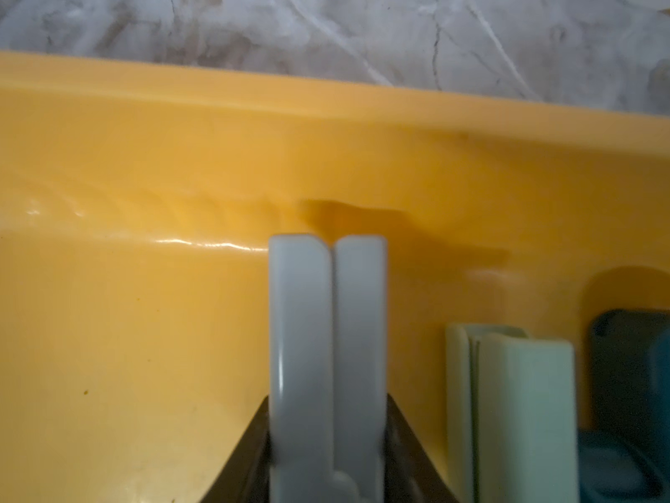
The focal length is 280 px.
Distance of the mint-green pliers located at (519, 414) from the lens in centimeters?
roughly 8.1 cm

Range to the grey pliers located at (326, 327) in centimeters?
roughly 7.0 cm

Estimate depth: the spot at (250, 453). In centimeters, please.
roughly 6.8 cm

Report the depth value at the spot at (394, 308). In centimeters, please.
roughly 11.4 cm

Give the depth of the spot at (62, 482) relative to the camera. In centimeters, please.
roughly 10.6 cm

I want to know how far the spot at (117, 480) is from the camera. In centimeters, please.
roughly 10.6 cm

